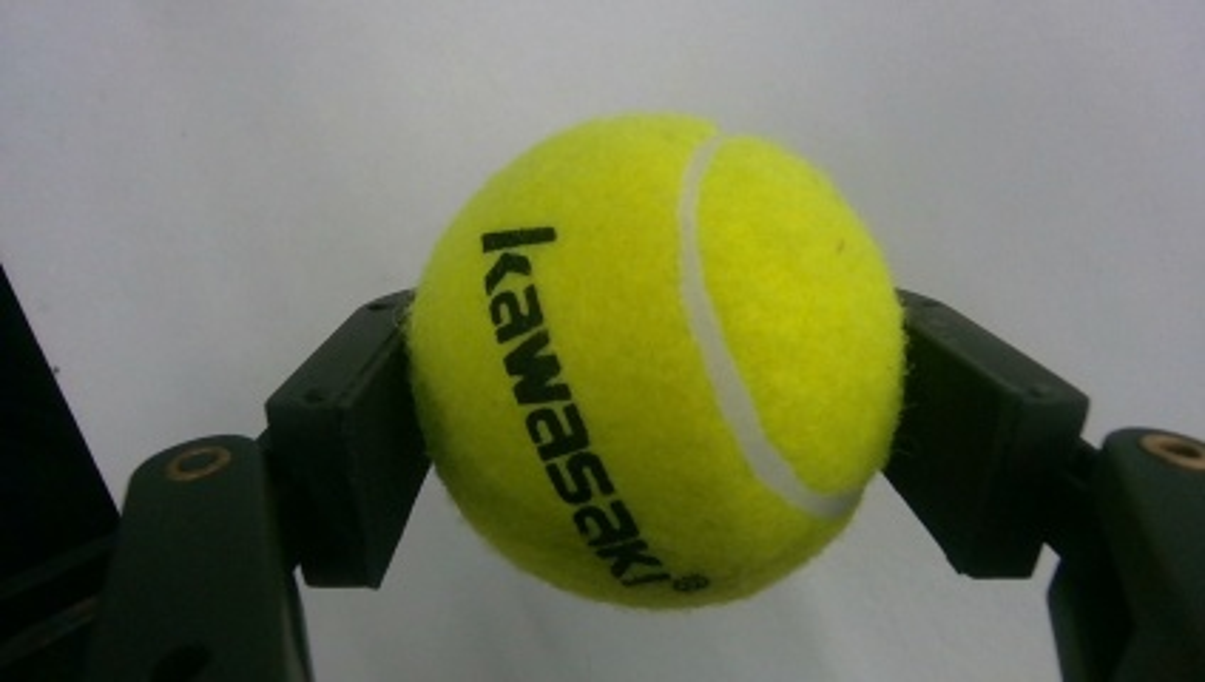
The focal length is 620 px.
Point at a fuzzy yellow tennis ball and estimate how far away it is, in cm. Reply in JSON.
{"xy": [655, 325], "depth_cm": 6.7}
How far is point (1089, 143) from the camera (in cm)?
17.6
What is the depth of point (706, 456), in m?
0.068
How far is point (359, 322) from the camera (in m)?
0.093
